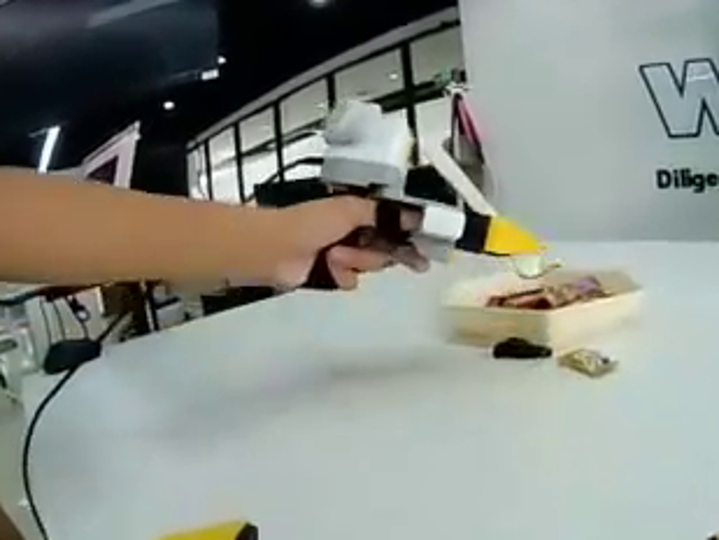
* **far object point (201, 343) vs point (578, 347):** Point (201, 343)
* **depth margin point (503, 24) over point (368, 168):** 229.9 cm
* **point (578, 347) / point (503, 24) distance:** 286.2 cm
* **point (687, 133) depth value:** 209.7 cm
